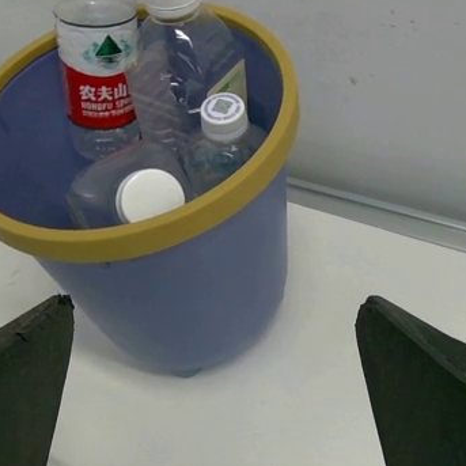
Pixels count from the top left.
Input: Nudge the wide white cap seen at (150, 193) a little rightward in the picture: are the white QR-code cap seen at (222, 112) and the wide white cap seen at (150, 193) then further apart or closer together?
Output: closer together
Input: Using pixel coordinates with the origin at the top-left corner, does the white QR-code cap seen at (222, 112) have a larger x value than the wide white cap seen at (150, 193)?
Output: yes
